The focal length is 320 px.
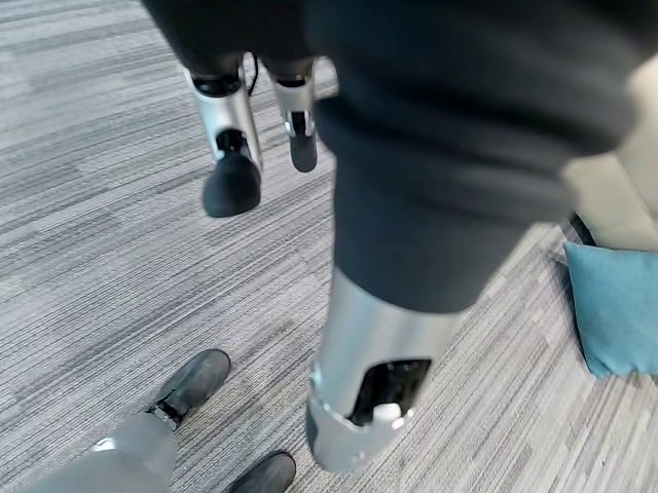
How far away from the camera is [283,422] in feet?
1.952

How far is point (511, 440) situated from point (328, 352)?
33.20 inches

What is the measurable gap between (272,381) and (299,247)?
278 mm

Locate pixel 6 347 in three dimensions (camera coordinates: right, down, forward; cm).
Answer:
(-51.5, 13.0, 49.9)

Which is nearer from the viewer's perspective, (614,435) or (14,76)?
(14,76)

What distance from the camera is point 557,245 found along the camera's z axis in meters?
1.033

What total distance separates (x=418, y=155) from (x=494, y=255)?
0.098ft

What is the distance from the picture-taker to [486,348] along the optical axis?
2.619ft

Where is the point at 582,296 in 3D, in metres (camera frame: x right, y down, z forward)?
(0.673, 0.086, 0.883)

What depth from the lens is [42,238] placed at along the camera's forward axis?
22.19 inches

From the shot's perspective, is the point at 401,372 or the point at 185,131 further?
the point at 185,131

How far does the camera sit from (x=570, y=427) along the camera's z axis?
0.811 metres

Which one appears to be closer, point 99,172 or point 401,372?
point 401,372

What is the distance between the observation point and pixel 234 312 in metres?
0.618

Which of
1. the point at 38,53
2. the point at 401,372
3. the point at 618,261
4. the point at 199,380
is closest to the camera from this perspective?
the point at 401,372

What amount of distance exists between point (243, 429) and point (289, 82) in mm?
586

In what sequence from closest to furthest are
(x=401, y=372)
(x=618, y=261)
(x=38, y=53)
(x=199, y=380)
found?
(x=401, y=372) < (x=199, y=380) < (x=38, y=53) < (x=618, y=261)

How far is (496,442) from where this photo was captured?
725 millimetres

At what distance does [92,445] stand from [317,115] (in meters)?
0.644

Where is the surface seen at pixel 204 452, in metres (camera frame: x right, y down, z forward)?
(-0.222, 0.316, 0.543)

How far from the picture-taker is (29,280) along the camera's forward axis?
0.538m

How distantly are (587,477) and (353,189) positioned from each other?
1.076m

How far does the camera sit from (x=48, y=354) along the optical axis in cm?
51.5
